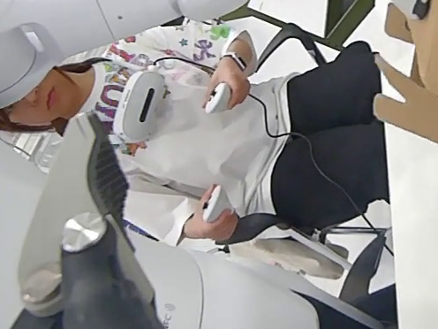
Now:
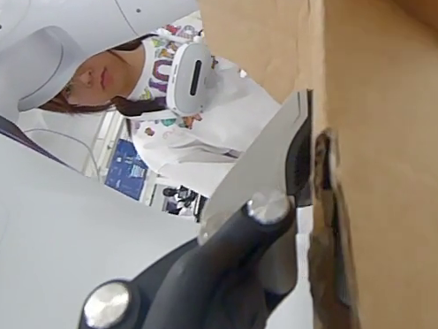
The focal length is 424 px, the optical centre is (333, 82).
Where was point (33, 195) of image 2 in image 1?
[5, 184]
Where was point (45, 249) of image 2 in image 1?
[12, 237]
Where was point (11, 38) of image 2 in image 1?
out of view
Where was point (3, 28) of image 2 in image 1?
out of view
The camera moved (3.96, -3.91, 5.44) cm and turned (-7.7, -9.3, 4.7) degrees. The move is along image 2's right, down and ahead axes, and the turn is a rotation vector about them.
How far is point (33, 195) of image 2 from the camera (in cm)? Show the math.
Match in image 1: (5, 184)
Lens distortion: too large to triangulate
Depth ≈ 35.4 cm
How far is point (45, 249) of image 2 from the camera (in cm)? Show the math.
Match in image 1: (12, 237)
Lens distortion: too large to triangulate
Depth ≈ 34.0 cm
